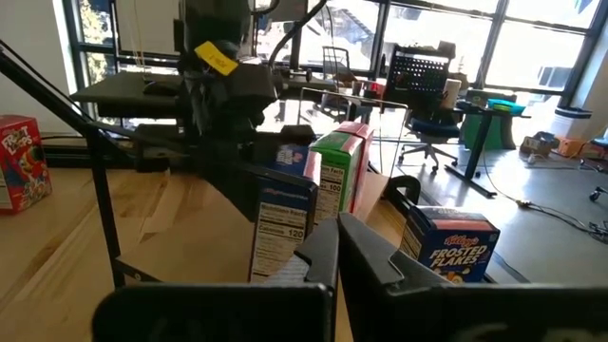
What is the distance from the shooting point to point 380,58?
138.45 inches

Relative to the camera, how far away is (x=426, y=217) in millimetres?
285

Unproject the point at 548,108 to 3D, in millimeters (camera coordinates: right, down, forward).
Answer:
(3277, -856, 4192)

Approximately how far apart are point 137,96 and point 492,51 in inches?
165.19

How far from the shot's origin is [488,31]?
368.8 centimetres

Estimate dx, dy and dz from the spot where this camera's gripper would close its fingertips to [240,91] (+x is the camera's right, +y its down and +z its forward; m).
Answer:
(-0.071, -0.088, 0.162)

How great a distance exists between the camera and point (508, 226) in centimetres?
236.2

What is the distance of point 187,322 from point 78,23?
12.783 ft

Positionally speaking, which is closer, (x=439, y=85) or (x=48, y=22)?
(x=439, y=85)

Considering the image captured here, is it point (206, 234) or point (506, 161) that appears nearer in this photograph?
point (206, 234)

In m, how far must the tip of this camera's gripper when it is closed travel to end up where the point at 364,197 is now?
0.387

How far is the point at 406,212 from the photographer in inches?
21.23

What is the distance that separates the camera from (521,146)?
3837mm

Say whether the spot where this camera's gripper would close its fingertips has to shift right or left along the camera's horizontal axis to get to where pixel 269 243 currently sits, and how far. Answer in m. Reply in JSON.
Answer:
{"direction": "left", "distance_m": 0.041}

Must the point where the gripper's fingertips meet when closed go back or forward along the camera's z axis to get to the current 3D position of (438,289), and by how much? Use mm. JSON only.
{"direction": "back", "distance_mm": 70}

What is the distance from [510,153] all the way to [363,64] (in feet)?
6.983

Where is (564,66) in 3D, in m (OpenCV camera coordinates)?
(3.438, -1.418, 4.121)

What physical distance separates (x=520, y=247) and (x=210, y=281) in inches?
94.74

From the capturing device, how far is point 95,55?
3090 millimetres

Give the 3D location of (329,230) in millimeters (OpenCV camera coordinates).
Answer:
(6, 17, 88)

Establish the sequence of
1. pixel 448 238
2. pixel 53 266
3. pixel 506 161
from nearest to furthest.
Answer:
pixel 448 238 < pixel 53 266 < pixel 506 161

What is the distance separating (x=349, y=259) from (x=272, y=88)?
0.229m

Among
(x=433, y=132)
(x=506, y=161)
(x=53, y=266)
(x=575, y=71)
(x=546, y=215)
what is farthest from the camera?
(x=575, y=71)

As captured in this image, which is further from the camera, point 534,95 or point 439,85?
point 534,95

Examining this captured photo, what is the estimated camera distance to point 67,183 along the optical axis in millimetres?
517

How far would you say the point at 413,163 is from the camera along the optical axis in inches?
137.07

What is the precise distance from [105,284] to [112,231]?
8.0 cm
